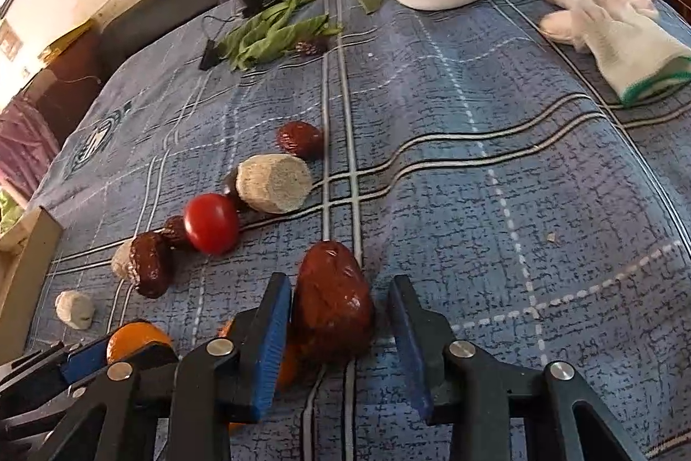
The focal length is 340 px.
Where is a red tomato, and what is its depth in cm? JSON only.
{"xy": [211, 216], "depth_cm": 16.3}
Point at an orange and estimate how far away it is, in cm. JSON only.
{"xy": [131, 336], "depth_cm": 13.2}
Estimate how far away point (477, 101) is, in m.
0.165
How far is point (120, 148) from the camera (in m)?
0.333
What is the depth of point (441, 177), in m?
0.146
